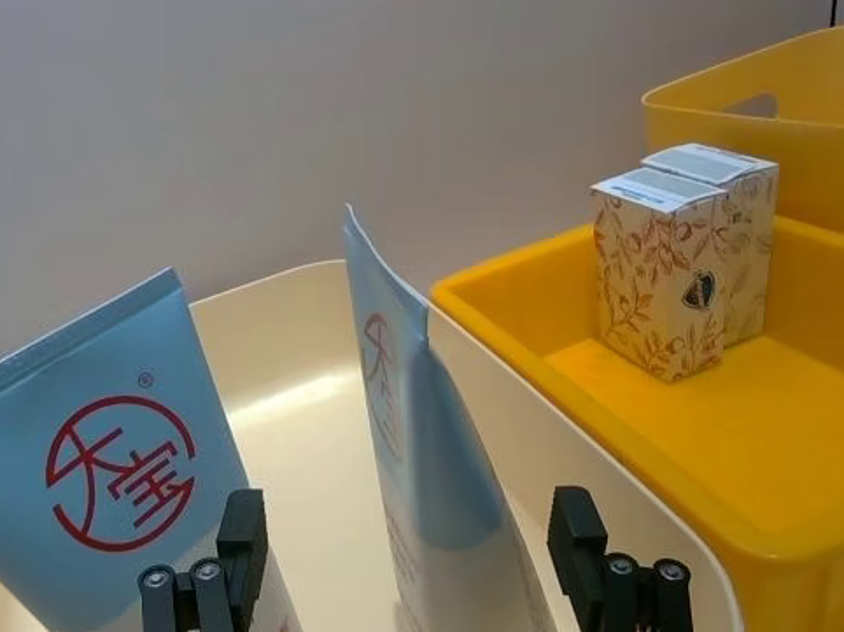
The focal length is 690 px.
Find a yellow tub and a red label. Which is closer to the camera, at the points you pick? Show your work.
Yellow tub: pixel (801, 452), depth ~ 31.1 cm
Red label: pixel (135, 491), depth ~ 17.4 cm
Compare the depths: 17.4 < 31.1
Closer: red label
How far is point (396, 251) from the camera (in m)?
0.47
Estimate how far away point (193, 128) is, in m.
0.39
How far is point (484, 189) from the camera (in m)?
0.47
